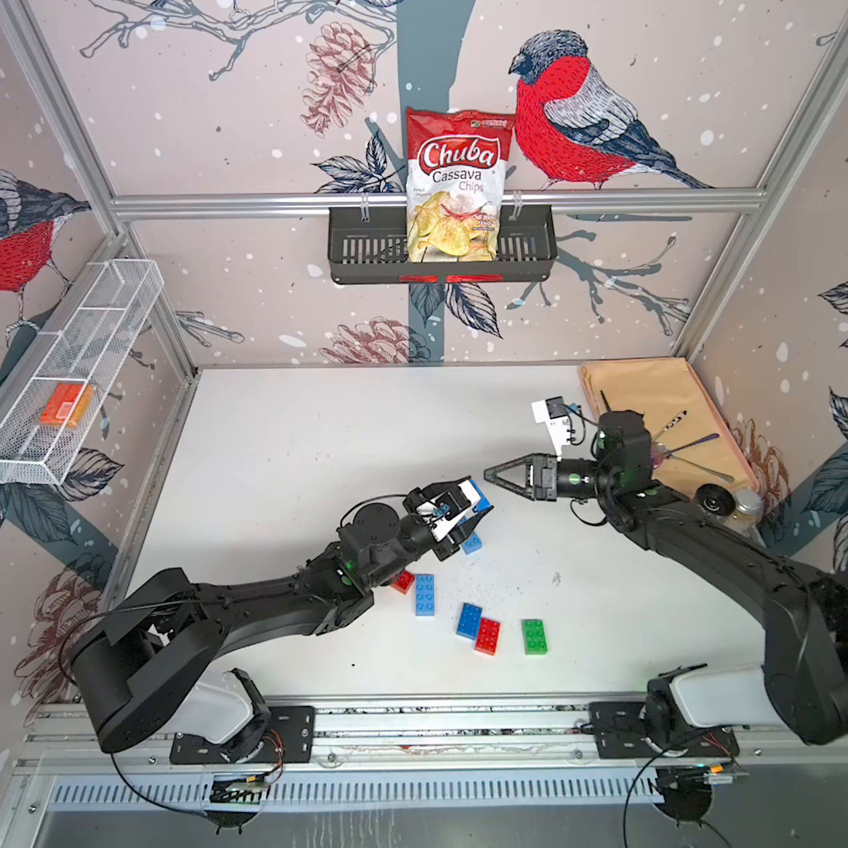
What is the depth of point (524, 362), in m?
1.261
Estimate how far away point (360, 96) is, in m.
0.846
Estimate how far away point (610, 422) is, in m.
0.687
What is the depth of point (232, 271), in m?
1.094
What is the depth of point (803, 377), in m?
0.885
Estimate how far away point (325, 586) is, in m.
0.631
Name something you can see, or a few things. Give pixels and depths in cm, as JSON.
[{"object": "blue small lego brick", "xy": [470, 616], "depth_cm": 84.1}, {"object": "black lid shaker", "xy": [713, 497], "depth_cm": 86.8}, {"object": "white wire basket", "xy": [33, 427], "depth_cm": 71.9}, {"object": "orange block in basket", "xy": [66, 406], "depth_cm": 72.2}, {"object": "silver spoon", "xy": [661, 450], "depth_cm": 105.6}, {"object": "green lego brick", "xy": [534, 642], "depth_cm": 81.5}]
